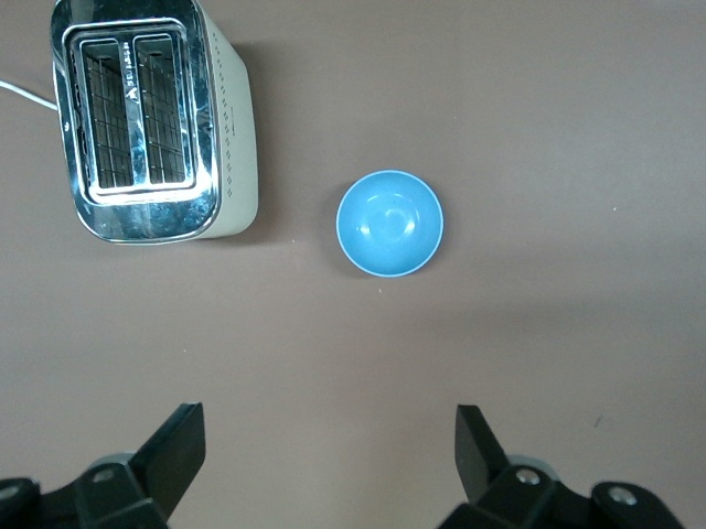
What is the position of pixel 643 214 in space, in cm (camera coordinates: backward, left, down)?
(-58.5, -39.6, -7.6)

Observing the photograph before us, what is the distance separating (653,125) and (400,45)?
35.8 centimetres

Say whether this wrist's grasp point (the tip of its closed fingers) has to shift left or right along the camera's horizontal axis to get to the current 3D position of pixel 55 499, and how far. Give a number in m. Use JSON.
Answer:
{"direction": "left", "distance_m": 0.064}

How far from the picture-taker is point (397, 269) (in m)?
0.556

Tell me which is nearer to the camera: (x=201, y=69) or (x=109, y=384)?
(x=201, y=69)

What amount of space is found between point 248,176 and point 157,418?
38.7cm

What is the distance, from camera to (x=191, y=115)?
415 mm

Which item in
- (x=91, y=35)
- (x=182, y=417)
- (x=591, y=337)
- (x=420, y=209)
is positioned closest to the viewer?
(x=182, y=417)

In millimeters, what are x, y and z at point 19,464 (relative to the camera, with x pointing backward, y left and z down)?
(-641, 508, 295)

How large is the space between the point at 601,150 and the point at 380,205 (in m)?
0.312

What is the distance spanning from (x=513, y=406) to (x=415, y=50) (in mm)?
517

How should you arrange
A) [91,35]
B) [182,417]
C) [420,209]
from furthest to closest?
[420,209]
[91,35]
[182,417]

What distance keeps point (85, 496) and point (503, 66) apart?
0.628 meters

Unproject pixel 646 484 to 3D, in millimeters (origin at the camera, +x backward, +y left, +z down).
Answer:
(-625, -428, 317)

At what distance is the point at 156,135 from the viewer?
1.444 ft

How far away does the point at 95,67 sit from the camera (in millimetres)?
435

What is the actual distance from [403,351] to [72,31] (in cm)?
52.6

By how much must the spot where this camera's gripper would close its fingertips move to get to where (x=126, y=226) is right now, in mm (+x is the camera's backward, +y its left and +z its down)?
(-260, 219, -105)

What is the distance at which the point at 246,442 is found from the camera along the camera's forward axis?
631 millimetres

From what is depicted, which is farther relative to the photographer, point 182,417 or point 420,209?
point 420,209

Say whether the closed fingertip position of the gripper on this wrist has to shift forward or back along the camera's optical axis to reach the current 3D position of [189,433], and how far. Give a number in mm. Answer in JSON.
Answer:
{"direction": "back", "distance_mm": 25}

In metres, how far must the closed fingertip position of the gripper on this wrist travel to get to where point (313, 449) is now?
0.511

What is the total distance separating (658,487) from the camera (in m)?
0.625

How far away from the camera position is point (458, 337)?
1.998 ft

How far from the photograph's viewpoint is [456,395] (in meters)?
0.617

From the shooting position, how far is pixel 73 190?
0.422 m

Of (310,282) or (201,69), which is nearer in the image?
(201,69)
